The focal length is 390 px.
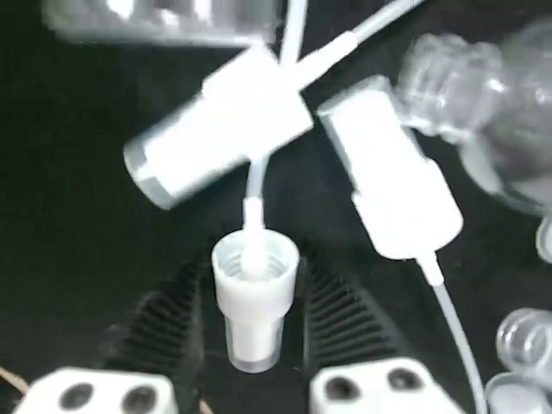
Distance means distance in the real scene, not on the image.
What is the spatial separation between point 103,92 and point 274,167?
4.9 cm

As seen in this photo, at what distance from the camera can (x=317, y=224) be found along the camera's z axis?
0.386 feet

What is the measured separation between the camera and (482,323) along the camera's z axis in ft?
0.43

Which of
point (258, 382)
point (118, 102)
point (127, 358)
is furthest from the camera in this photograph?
point (258, 382)

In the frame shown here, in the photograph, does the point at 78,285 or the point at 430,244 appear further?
the point at 78,285

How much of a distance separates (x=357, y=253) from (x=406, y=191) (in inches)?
1.36

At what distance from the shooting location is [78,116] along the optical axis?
105 mm

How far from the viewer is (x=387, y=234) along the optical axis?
0.317ft

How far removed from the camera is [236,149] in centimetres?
9.1

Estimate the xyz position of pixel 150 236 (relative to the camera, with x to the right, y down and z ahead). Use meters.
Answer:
(-0.037, 0.011, 0.120)

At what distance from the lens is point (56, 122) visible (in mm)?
106

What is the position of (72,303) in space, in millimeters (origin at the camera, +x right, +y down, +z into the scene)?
(-65, 33, 129)

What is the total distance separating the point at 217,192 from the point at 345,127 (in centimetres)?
4.2

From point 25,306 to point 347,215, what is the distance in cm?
10.9

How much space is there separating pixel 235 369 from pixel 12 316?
0.08 meters

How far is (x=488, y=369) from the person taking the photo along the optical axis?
139mm

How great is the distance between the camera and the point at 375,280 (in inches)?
4.95

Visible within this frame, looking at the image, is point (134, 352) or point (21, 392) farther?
point (21, 392)

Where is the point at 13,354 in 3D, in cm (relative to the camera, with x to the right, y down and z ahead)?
(-9.0, 5.3, 13.7)

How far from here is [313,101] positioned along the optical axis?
10.4 cm

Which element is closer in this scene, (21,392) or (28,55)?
(28,55)

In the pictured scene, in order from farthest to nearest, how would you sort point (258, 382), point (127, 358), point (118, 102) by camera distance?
point (258, 382) → point (118, 102) → point (127, 358)

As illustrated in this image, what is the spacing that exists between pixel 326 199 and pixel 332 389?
54 mm
